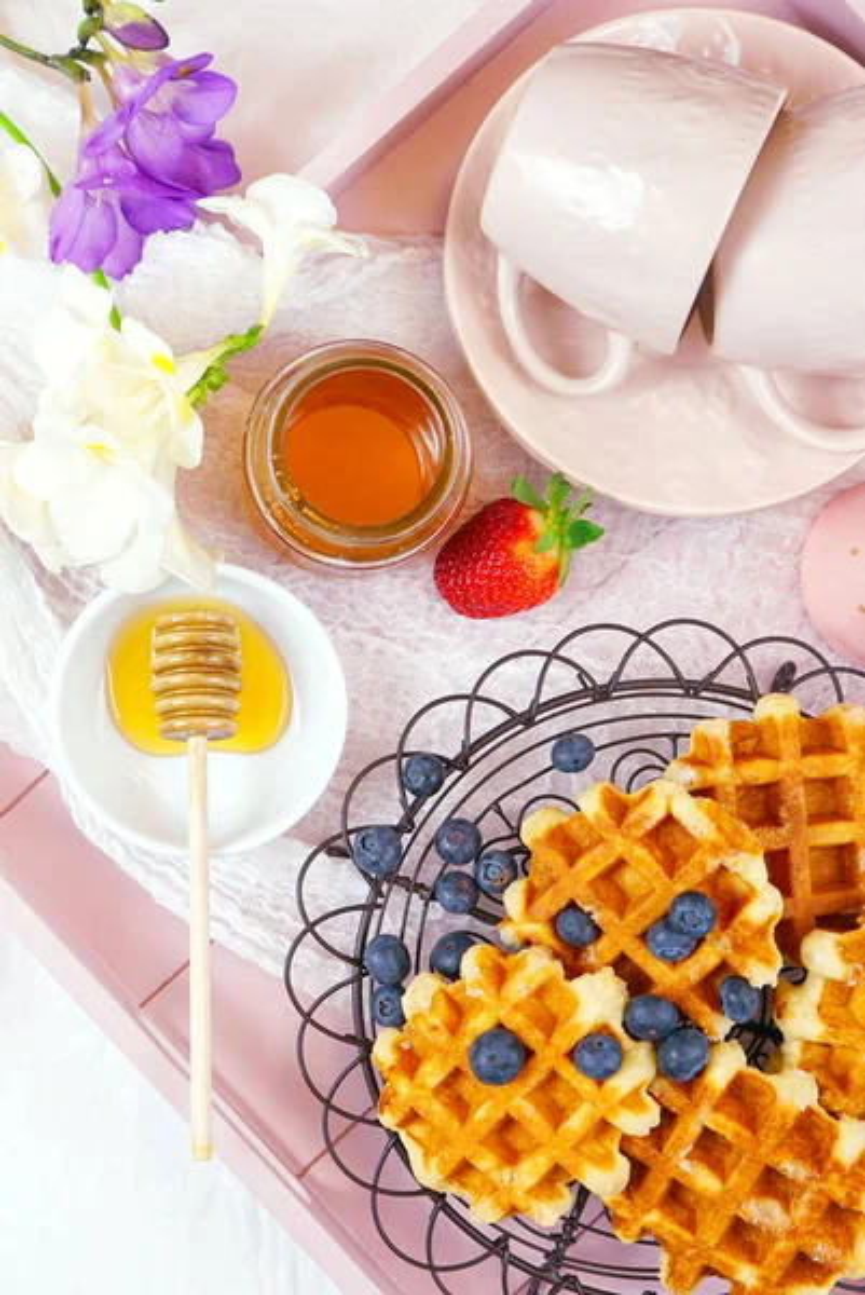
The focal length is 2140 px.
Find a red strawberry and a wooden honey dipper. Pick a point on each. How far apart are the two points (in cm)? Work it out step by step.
Red strawberry: at (514, 551), depth: about 63.0 cm
Wooden honey dipper: at (199, 724), depth: about 61.0 cm
Offset in the image plane: about 10.3 cm
Depth offset = 63.0 - 61.0 = 2.0 cm
Straight-line distance = sqrt(offset in the image plane^2 + depth offset^2) = sqrt(10.3^2 + 2.0^2) = 10.5 cm
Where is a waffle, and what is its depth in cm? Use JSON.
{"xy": [525, 1110], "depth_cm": 59.5}
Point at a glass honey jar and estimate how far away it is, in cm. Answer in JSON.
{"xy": [357, 456], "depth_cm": 64.8}
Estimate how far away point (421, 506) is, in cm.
62.7
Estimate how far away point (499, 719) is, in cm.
67.3
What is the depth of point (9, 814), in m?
0.661
